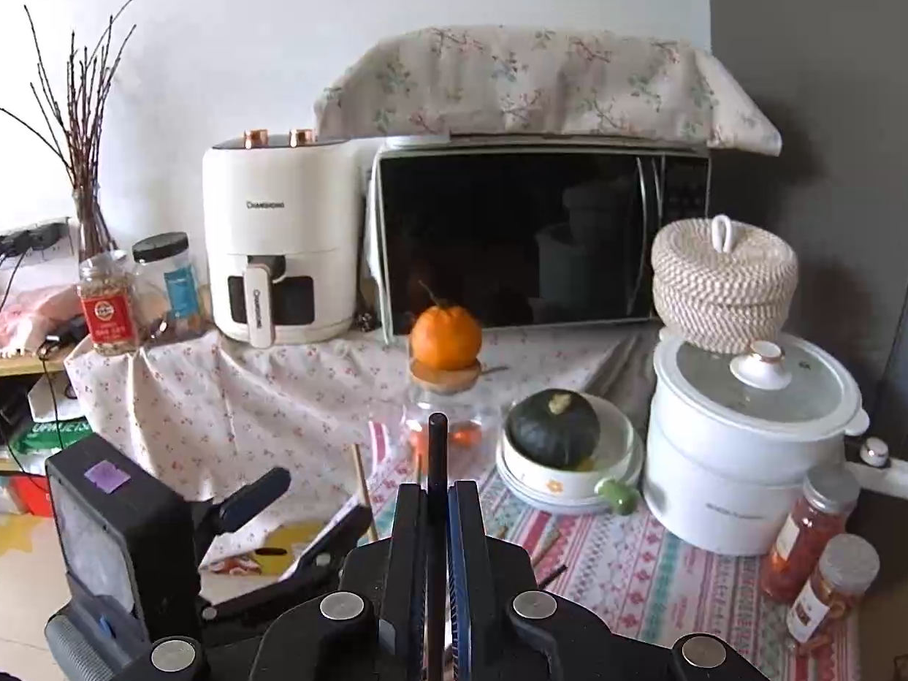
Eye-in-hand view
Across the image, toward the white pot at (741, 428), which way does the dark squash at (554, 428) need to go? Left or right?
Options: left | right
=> right
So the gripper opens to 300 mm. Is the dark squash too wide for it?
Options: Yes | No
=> No
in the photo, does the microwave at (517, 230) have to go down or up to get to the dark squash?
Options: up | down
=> down
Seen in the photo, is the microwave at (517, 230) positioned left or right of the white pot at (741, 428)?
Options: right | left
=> left
